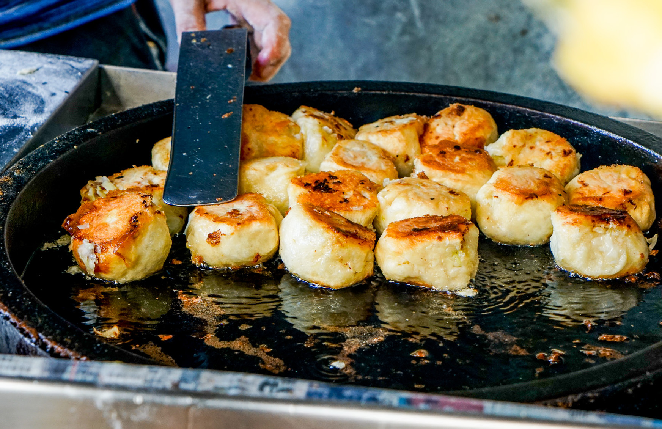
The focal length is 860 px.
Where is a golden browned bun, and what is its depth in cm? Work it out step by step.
Location: (119, 236)
Edge pixels: (69, 233), (171, 241)
Span in the image = √((171 - 69)² + (241 - 233)²) = 102 px
Physical span ≈ 6.6 cm
Distance = focal length × physical span / span in the image = 860 × 6.6 / 102 = 55.6 cm
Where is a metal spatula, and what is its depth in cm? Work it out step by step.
Location: (207, 118)
Edge pixels: (197, 204), (217, 30)
Span in the image = √((217 - 197)² + (204 - 30)²) = 175 px
Physical span ≈ 12.7 cm
Distance = focal length × physical span / span in the image = 860 × 12.7 / 175 = 62.4 cm
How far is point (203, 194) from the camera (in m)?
0.585
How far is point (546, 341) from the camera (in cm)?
51.2
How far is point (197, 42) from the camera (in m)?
0.669
